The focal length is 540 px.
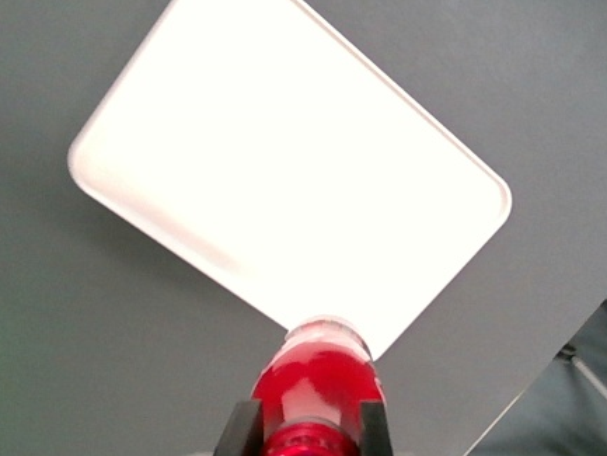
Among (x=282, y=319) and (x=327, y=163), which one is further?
(x=282, y=319)

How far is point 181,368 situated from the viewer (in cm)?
58.1

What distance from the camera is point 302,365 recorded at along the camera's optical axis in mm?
175

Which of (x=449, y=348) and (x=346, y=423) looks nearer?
(x=346, y=423)

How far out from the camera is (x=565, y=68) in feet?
1.654

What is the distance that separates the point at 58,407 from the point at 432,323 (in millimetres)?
415

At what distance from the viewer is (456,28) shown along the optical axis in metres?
0.489

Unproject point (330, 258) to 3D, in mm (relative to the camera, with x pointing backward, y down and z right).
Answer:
(-549, 32, 28)

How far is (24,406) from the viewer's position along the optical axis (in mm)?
587

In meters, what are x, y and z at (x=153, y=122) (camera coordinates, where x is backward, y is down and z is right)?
(-0.501, -0.095, -0.135)

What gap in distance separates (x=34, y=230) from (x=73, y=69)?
0.157 meters

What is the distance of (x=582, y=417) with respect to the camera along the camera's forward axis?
5.493 feet

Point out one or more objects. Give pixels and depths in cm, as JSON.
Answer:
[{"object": "beige tray", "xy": [290, 195], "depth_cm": 52.7}, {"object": "coke bottle", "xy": [314, 434], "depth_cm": 12.8}]

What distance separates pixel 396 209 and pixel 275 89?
0.164 meters

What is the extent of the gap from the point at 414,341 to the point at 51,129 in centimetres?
41.6

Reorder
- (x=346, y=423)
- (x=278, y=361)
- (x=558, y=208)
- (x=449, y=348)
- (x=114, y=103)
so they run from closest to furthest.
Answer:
(x=346, y=423) < (x=278, y=361) < (x=114, y=103) < (x=558, y=208) < (x=449, y=348)

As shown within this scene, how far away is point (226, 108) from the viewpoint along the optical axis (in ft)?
1.640

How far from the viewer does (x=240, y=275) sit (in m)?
0.550
